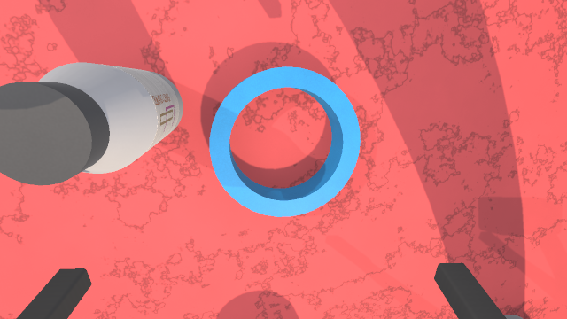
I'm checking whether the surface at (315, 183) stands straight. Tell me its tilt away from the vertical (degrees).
0°.

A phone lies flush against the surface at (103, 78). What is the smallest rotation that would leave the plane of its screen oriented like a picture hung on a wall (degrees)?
22°.

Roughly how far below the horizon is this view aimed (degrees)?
73°.

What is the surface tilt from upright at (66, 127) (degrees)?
90°.

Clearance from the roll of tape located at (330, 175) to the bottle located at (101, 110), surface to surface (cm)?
2.1 centimeters.

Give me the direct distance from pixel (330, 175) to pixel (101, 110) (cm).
14.5 centimeters.

